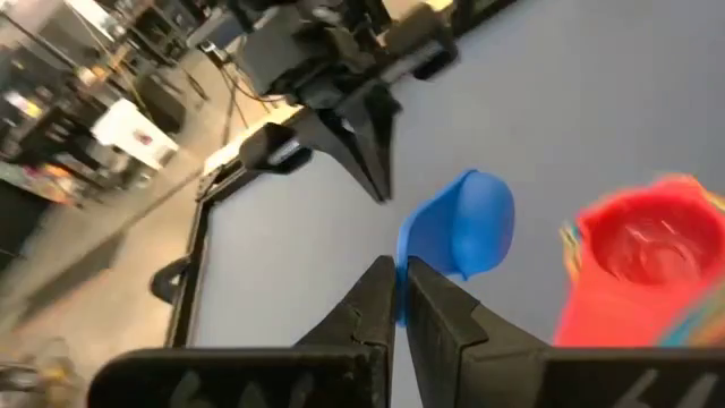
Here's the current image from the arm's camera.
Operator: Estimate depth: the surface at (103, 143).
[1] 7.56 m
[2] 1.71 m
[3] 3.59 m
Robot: 3
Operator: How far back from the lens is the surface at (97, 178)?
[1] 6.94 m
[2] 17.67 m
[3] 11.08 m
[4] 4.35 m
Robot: 4
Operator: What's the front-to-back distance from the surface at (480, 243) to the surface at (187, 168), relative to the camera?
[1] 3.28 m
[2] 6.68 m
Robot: 1
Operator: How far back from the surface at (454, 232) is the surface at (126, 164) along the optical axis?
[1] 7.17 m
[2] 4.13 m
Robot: 2
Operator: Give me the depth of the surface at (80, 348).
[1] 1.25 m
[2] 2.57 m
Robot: 2
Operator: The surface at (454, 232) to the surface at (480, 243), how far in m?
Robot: 0.01 m.
